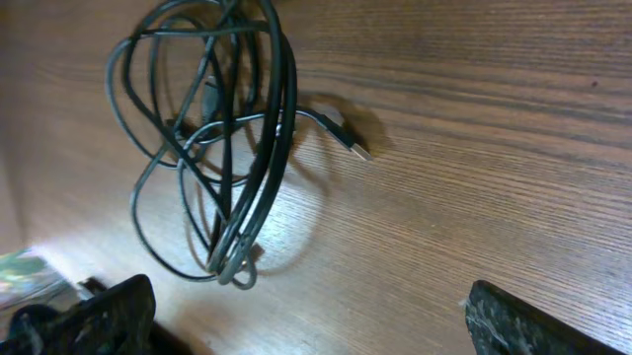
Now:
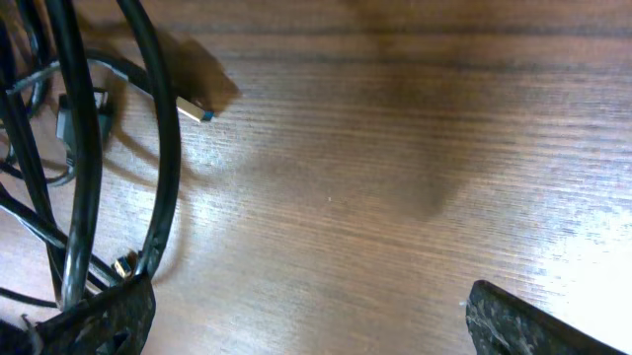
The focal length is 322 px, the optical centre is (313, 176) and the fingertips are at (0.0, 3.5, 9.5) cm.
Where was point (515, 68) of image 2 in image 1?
[577, 159]
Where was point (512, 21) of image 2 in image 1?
[577, 132]
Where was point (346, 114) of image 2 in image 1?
[457, 170]
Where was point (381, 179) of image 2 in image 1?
[475, 217]
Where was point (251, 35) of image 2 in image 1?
[404, 114]
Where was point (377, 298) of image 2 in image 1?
[452, 308]
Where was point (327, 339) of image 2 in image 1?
[403, 341]
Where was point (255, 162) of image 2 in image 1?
[383, 192]
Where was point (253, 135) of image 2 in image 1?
[387, 174]
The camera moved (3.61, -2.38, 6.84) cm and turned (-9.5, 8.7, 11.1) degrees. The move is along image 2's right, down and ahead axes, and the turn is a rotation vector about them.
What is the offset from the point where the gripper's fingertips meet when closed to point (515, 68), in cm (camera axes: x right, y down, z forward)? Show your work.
Match in image 1: (577, 159)
Lens distortion: small, but the parallax is too slight for a reliable depth
Depth by eye: about 8.8 cm
Right of the camera = (x - centre x) * depth / focal length = (515 - 313) * 8.8 / 322 = 5.5 cm
Down from the camera = (y - centre y) * depth / focal length = (68 - 176) * 8.8 / 322 = -3.0 cm
Offset = (right, down, depth) - fingertips = (5.5, -3.0, 8.8) - (0.0, 3.5, 9.5) = (5.5, -6.5, -0.7) cm
Would closing now pinch that exact spot? no
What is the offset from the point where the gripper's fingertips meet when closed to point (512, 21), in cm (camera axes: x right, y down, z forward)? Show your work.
Match in image 1: (577, 132)
Lens distortion: small
Corrected for the turn = (577, 132) rotated by (9.5, -8.7, -11.1) degrees = (497, 40)
Disparity in y = 40 - 21 = 19 px
Pixels from centre = 40 - 176 = -136 px
Depth = (focal length * move down - pixels from centre * move ahead) / disparity = (322 * (-2.38) - (-136) * 6.84) / 19 = (-766.36 - (-930.24)) / 19 = 163.88 / 19 = 8.6 cm
Right of the camera = (x - centre x) * depth / focal length = (512 - 313) * 8.6 / 322 = 5.3 cm
Down from the camera = (y - centre y) * depth / focal length = (21 - 176) * 8.6 / 322 = -4.1 cm
Offset = (right, down, depth) - fingertips = (5.3, -4.1, 8.6) - (0.0, 3.5, 9.5) = (5.3, -7.6, -0.9) cm
Would closing now pinch that exact spot? no
